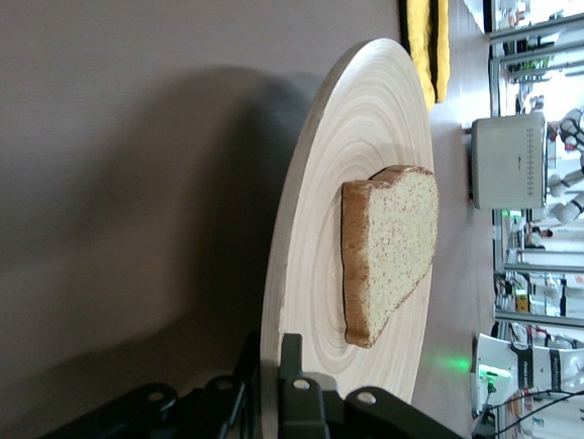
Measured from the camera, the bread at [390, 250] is 26 cm away.
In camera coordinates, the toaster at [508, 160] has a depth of 100 cm.
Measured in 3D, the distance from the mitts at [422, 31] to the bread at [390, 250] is 41 cm.
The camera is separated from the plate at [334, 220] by 23 cm.
